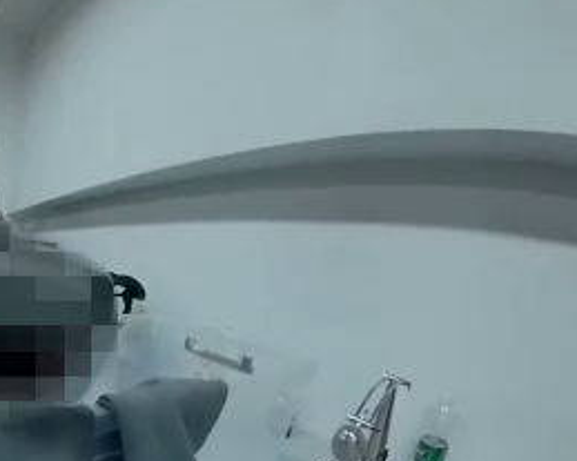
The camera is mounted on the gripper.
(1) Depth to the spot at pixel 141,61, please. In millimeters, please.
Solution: 1292mm
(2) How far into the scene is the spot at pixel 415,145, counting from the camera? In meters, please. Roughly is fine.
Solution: 0.76m
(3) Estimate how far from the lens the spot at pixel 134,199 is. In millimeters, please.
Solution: 1415mm
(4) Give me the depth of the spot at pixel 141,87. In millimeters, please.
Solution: 1259mm
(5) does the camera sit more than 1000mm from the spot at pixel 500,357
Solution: No
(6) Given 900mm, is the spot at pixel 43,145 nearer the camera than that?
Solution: No
